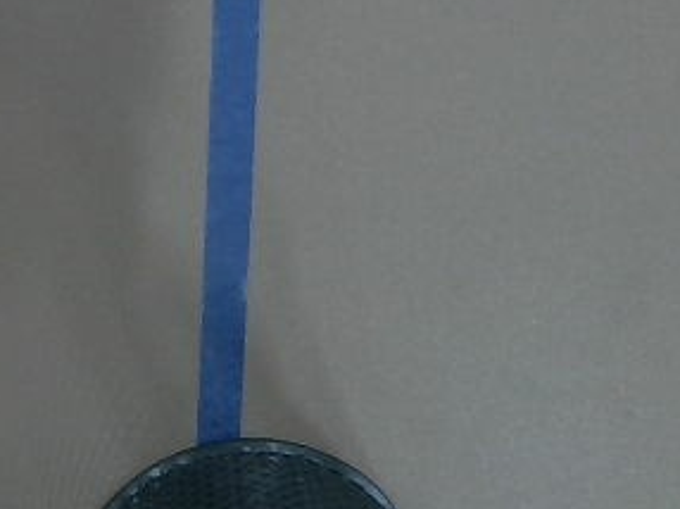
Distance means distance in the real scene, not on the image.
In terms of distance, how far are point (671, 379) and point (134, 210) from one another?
0.427 ft

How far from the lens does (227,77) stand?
23.1cm

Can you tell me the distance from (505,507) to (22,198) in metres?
0.13

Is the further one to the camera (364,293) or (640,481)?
(640,481)

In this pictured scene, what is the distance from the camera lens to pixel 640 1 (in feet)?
0.79

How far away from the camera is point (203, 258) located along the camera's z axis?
0.24m

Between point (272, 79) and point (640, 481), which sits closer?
point (272, 79)

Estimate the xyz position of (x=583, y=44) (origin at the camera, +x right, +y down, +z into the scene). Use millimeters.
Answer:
(52, -46, 241)

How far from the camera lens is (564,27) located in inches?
9.41

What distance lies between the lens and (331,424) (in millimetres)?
256

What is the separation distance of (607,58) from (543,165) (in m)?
0.03

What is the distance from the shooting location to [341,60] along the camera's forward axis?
0.23 metres

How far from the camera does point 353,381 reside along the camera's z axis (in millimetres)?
254

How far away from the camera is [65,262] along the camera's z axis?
23.6 cm

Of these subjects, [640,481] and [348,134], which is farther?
[640,481]

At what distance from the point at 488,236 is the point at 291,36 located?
0.206 feet

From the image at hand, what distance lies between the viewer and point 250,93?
23.2 cm

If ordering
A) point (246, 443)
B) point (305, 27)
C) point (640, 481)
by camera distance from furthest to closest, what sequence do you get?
point (640, 481) → point (246, 443) → point (305, 27)

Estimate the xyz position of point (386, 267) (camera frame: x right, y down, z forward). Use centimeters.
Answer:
(1.0, 0.3, 24.8)

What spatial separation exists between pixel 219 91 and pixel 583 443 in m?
0.12

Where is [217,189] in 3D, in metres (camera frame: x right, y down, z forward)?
(-0.026, -0.014, 0.237)

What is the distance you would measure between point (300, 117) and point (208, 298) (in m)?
0.04

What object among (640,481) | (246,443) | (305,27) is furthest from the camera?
(640,481)
